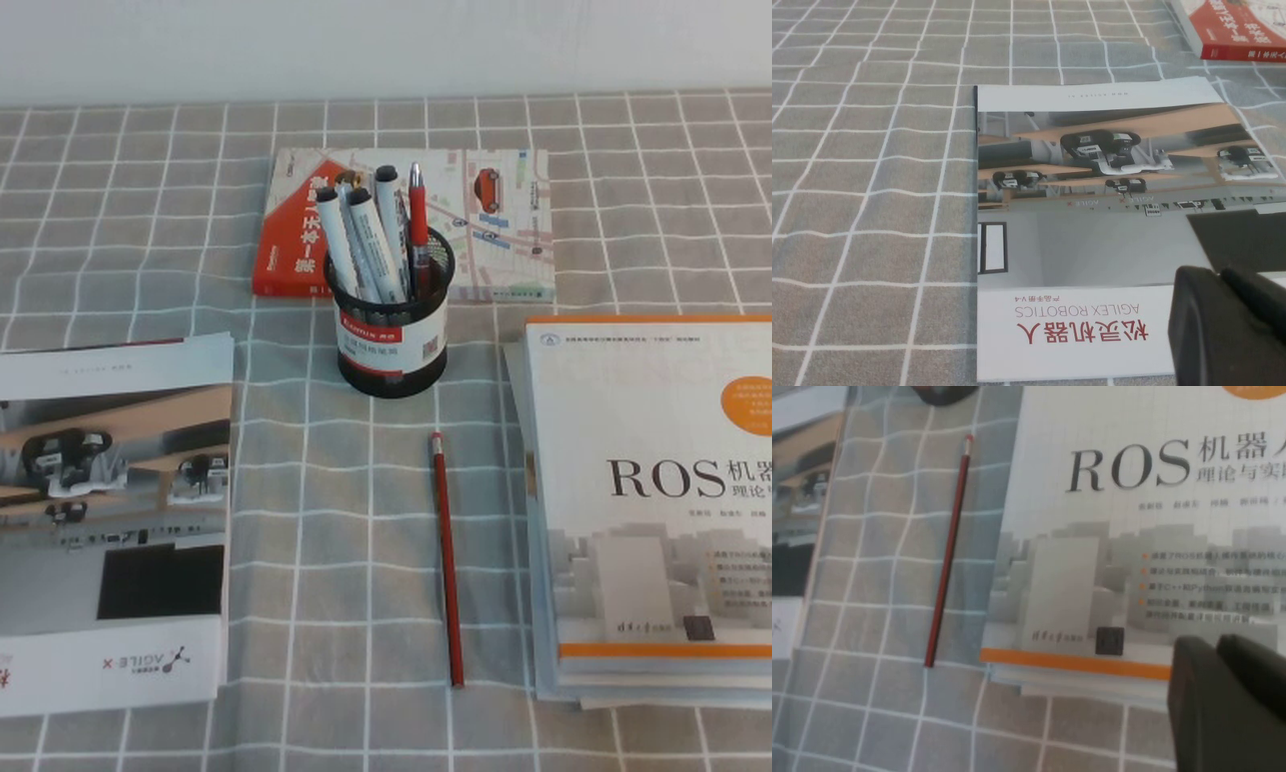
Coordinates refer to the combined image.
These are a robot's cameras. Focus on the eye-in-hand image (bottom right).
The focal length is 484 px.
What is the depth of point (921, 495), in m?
0.40
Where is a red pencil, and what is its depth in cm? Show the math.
Pixel: (949, 551)
Opposite edges: (928, 667), (970, 434)
Span in the image = √((970 - 928)² + (667 - 434)²) = 237 px
Real span ≈ 19.0 cm
Depth = focal length · real span / span in the image = 484 · 19.0 / 237 = 38.8 cm
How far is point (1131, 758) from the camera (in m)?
0.27
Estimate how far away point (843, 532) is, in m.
0.43
